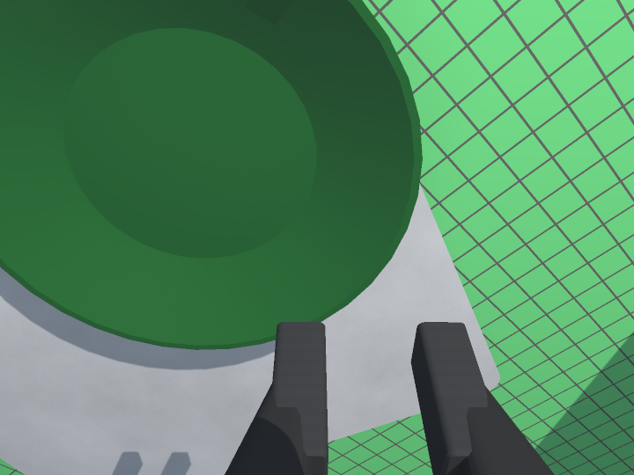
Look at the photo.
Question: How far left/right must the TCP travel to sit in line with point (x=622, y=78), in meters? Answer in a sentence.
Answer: To be in line with point (x=622, y=78), the fingertips should slide 0.107 m to the right.

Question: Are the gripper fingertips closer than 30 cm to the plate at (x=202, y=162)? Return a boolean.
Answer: true

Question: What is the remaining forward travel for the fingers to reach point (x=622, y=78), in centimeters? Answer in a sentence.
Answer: The forward distance from the fingertips along the gripper's axis to point (x=622, y=78) is 12.8 cm.

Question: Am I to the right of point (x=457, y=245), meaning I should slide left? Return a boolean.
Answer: false

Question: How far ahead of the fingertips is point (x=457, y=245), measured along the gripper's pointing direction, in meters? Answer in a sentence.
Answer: In the pointing direction, the distance still to close between the jaws and point (x=457, y=245) is 0.124 m.

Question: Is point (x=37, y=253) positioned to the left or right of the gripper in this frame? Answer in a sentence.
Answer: The side of the gripper that point (x=37, y=253) is on is the left.

